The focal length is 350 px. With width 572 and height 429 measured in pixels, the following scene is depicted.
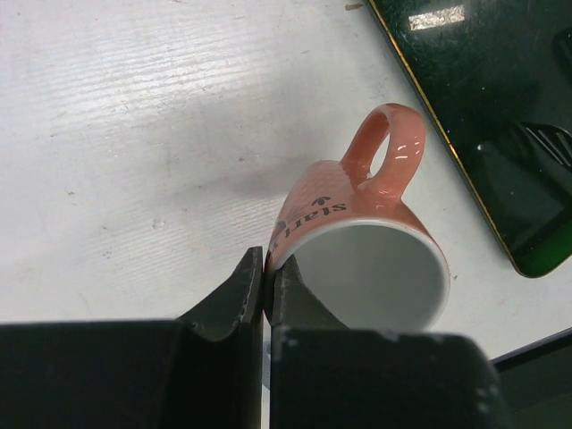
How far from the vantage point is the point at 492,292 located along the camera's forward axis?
0.335m

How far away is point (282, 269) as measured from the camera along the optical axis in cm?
11.7

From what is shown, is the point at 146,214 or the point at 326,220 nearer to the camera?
the point at 326,220

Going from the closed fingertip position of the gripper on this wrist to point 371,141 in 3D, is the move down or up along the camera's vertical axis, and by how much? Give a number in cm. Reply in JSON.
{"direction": "up", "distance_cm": 5.0}

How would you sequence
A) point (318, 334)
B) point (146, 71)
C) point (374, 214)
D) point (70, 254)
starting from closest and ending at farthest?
point (318, 334), point (374, 214), point (146, 71), point (70, 254)

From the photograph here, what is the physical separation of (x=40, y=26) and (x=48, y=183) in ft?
0.290

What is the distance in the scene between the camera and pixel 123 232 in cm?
23.6

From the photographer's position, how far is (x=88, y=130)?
21.2cm

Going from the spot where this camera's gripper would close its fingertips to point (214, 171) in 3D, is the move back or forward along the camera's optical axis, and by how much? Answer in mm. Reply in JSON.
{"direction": "forward", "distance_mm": 89}

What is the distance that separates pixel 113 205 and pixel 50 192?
0.037 m

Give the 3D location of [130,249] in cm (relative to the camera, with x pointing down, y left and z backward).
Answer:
(2.1, 10.6, -24.1)

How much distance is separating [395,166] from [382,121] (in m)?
0.028

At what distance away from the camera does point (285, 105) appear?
0.773 feet

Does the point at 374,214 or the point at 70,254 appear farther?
the point at 70,254

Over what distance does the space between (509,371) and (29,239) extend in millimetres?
462

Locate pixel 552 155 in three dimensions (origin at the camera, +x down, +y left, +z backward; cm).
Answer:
(-5.4, -22.8, -29.4)

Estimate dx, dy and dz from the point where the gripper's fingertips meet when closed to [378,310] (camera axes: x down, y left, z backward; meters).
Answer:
(0.022, -0.045, -0.001)

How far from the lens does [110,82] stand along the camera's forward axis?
207 mm

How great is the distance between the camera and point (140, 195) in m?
0.231

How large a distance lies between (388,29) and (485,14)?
7.7 centimetres

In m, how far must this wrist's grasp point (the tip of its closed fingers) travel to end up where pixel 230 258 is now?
0.117

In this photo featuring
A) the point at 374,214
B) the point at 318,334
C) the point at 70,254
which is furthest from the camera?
the point at 70,254

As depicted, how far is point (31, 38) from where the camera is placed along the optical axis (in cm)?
19.2

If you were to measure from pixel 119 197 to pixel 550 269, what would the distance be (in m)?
0.360

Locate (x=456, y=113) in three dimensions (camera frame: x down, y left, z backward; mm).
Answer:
(-79, -130, -263)

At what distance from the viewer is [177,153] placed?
0.229 metres

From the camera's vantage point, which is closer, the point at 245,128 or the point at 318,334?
the point at 318,334
